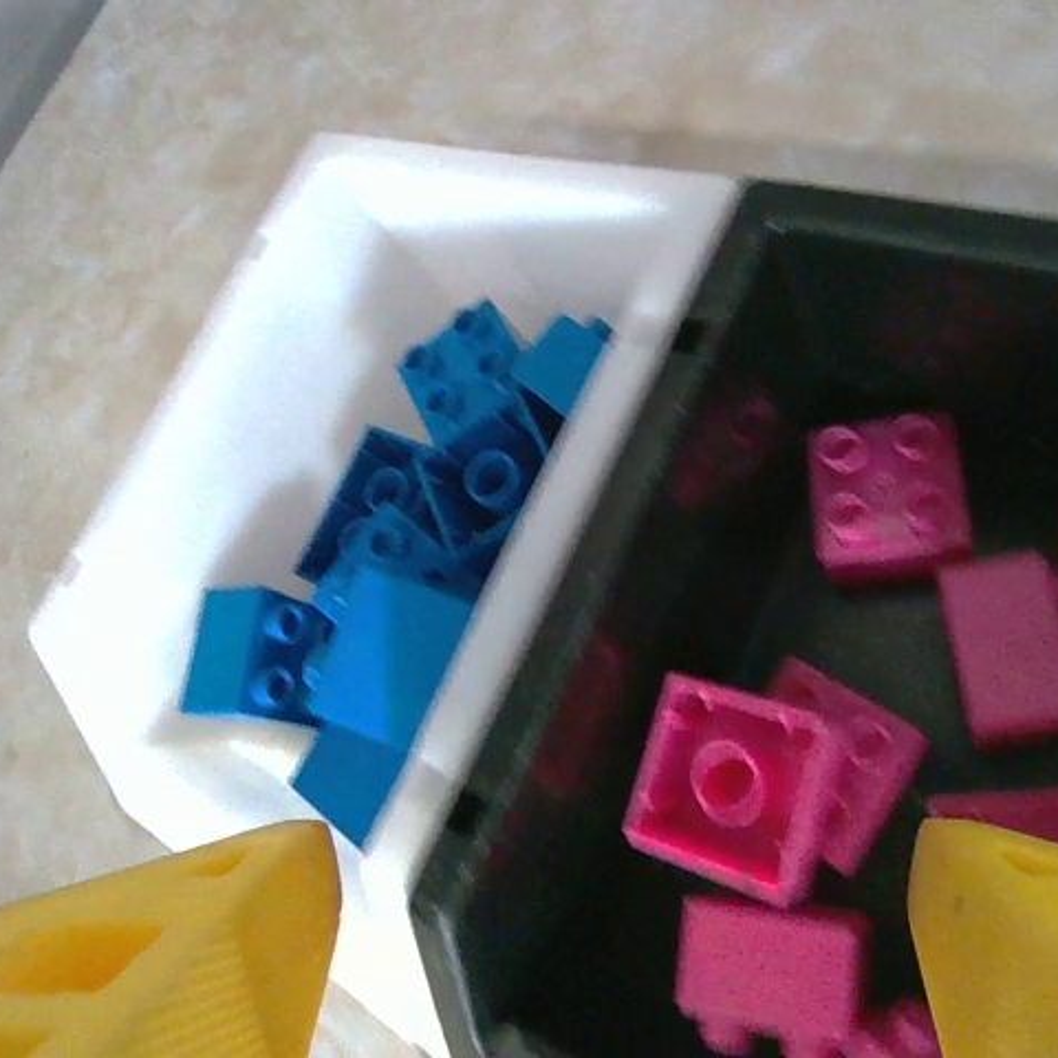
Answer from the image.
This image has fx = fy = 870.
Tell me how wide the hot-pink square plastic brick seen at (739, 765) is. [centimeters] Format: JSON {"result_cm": 3.5}
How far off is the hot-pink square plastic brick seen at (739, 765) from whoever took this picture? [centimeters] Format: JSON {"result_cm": 16.0}
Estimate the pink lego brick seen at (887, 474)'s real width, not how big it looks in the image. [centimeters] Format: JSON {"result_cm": 3.2}
